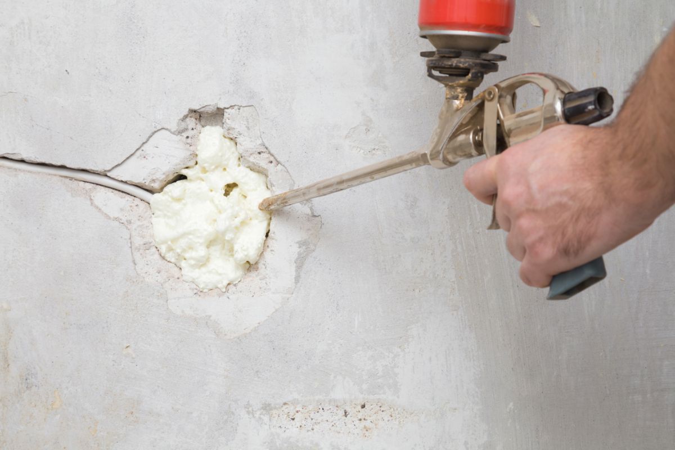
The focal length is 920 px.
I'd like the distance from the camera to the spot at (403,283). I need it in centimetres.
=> about 110.3 cm
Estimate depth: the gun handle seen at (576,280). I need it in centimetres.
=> about 72.7 cm
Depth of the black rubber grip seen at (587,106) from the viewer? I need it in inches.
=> about 27.7 in
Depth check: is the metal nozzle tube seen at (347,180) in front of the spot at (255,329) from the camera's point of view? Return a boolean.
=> true
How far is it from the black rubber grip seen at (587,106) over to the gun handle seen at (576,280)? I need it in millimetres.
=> about 136 mm
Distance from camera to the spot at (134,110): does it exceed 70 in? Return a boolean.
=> false
